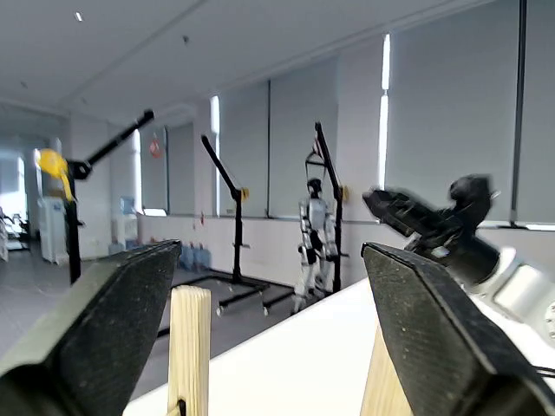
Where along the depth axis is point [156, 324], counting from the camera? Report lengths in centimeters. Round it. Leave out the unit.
8
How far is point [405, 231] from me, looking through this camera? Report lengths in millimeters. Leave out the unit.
259
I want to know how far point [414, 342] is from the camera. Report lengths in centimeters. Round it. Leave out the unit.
7
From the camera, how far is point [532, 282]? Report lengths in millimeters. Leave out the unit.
246
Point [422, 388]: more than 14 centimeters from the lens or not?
no
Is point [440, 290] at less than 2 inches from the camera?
no
